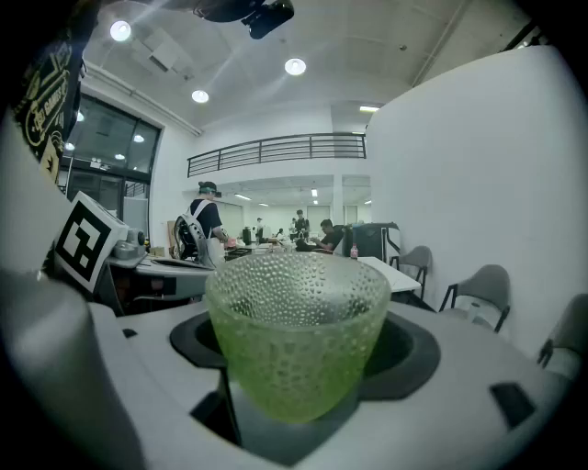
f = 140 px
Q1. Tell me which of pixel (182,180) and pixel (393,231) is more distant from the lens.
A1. Pixel (182,180)

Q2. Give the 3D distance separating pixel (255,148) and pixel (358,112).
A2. 3.90 m

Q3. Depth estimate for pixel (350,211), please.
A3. 7.15 m

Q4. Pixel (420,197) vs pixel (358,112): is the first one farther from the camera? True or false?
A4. False

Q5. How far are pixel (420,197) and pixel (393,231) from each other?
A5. 0.60 m

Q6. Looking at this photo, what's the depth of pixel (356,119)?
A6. 3.88 m

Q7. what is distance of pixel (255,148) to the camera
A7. 3.78 m

